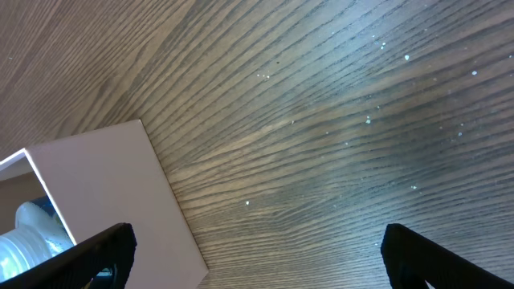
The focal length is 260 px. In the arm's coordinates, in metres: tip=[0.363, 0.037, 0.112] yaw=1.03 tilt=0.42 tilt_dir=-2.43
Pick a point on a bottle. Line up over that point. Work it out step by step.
Bottle: pixel (38, 240)
Going straight down, the gripper lands at: (316, 146)
Offset right in the image ≈ -0.187 m
Offset up in the image ≈ -0.071 m
Image right, in the arm's axes = (cos(yaw), sin(yaw)) = (cos(1.03), sin(1.03)) = (0.515, 0.857)
Image up, in the arm's axes = (-sin(yaw), cos(yaw)) = (-0.857, 0.515)
Move = offset right * image right + offset up * image up = -0.187 * (0.515, 0.857) + (-0.071) * (-0.857, 0.515) = (-0.035, -0.197) m
New position = tip + move = (0.363, 0.037) + (-0.035, -0.197) = (0.328, -0.160) m
Distance to move = sqrt((-0.035)^2 + (-0.197)^2) = 0.200 m
Lined up already (within 0.02 m)? 0.200 >= 0.02, so no
